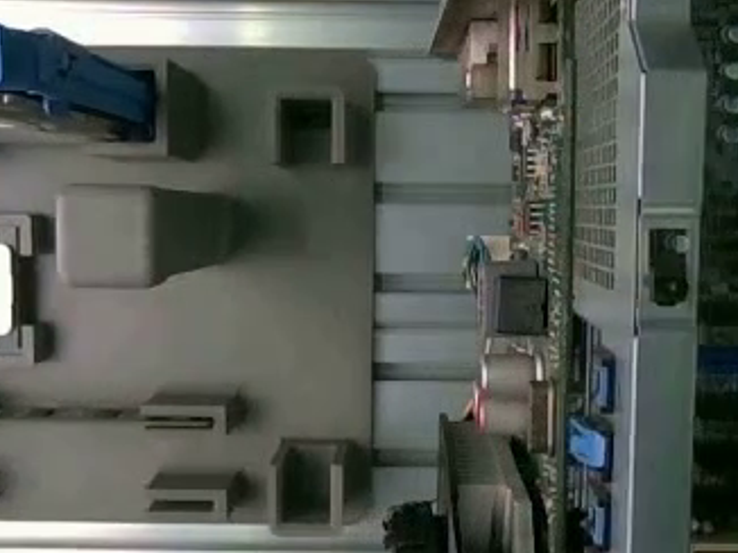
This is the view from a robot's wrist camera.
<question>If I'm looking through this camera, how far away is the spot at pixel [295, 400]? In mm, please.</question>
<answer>Looks like 400 mm.</answer>
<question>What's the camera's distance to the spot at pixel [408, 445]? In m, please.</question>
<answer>Depth: 0.403 m.</answer>
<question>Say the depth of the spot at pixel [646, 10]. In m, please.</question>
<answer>Estimated at 0.233 m.</answer>
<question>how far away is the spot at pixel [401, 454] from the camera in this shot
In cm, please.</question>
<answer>I'd estimate 40.4 cm.</answer>
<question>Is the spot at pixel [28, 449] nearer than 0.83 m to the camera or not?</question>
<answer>Yep</answer>
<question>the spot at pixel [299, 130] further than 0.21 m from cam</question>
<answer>Yep</answer>
